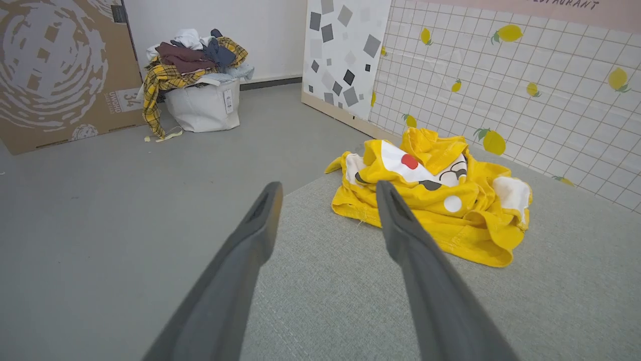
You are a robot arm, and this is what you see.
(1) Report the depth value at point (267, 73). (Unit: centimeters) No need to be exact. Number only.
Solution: 184
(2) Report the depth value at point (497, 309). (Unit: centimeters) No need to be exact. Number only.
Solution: 21
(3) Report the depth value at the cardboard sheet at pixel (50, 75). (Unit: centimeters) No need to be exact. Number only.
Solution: 93
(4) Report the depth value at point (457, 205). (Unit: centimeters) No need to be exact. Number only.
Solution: 27
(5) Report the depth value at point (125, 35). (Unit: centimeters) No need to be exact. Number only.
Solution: 102
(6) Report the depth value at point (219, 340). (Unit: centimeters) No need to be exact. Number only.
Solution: 5
